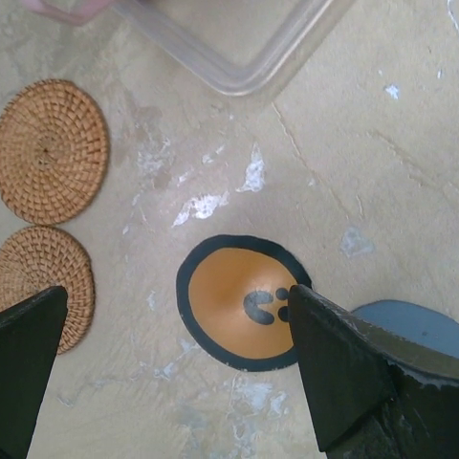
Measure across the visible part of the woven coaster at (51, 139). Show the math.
Real span ~ 10.7 cm
Opposite edges: (45, 223), (54, 79)
Apparent span = sqrt((54 - 45)**2 + (223 - 79)**2) = 144 px
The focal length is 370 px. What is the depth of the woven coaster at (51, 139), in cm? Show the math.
Depth = focal length * real span / apparent span = 370 * 10.7 / 144 = 27.5 cm
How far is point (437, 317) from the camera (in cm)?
19.4
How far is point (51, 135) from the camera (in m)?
0.275
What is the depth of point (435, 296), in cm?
19.6
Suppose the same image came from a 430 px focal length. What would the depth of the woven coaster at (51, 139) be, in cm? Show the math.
Depth = focal length * real span / apparent span = 430 * 10.7 / 144 = 32.0 cm
